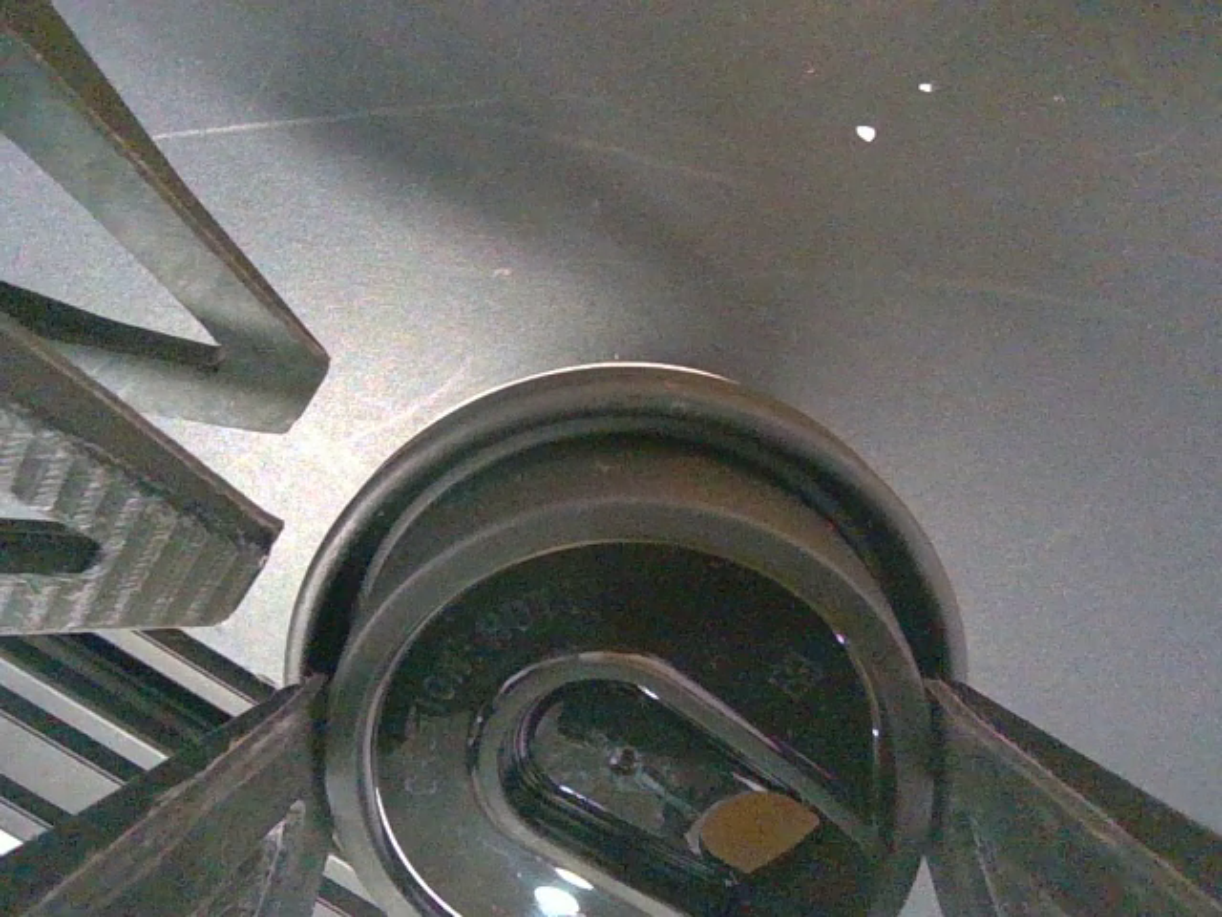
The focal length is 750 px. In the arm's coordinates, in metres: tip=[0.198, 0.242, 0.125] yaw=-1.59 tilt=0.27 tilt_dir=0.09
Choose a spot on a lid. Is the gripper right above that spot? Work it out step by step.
Lid: pixel (631, 575)
Where the gripper would land: (625, 721)
Error right in the image ≈ 0.001 m
Error up in the image ≈ 0.023 m
Image right, in the arm's axes = (cos(yaw), sin(yaw)) = (cos(-1.59), sin(-1.59)) = (-0.019, -1.000)
Image up, in the arm's axes = (-sin(yaw), cos(yaw)) = (1.000, -0.019)
Move = error right × image right + error up × image up = 0.001 × (-0.019, -1.000) + 0.023 × (1.000, -0.019) = (0.023, -0.001) m
New position = tip + move = (0.198, 0.242) + (0.023, -0.001) = (0.221, 0.241) m
Length of the move = √(0.023² + (-0.001)²) = 0.023 m
Lined up (within 0.02 m)? 0.023 ≥ 0.02, so no
